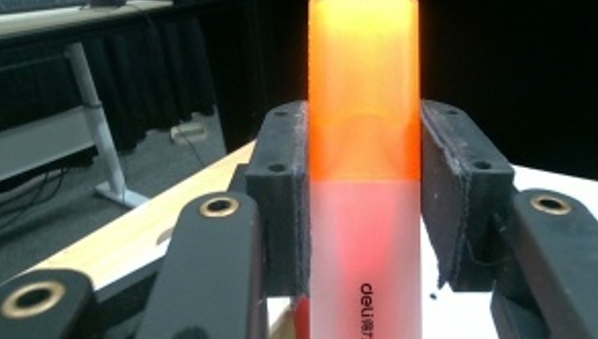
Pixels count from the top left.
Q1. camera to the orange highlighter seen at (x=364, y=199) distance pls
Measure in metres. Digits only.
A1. 0.097

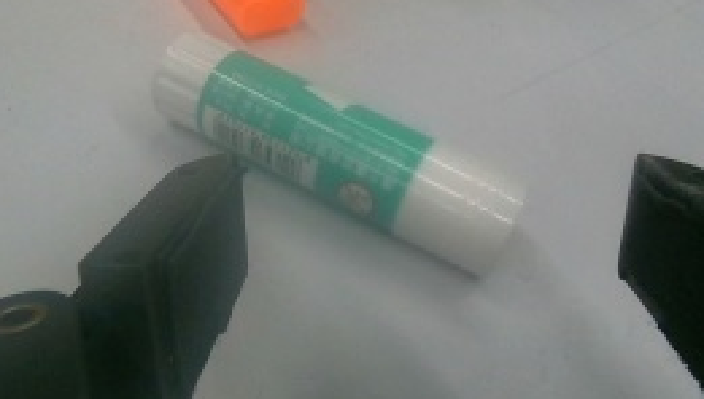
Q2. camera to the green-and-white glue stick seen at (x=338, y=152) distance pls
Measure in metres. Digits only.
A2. 0.139

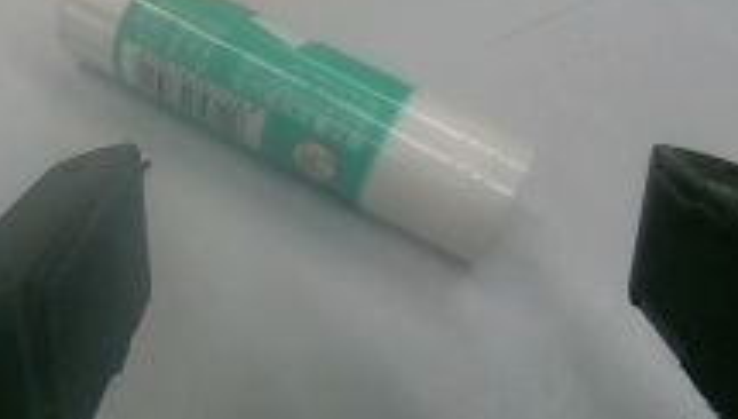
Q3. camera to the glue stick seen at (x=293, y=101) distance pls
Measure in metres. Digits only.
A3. 0.137

